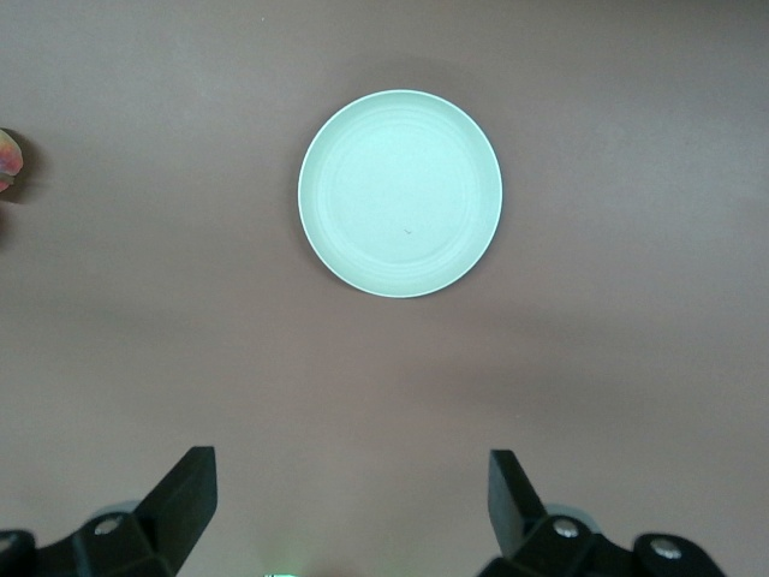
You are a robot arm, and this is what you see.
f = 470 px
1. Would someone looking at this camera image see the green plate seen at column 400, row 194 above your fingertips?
yes
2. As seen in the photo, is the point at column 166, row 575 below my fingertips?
yes
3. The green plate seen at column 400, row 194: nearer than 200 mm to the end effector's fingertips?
no
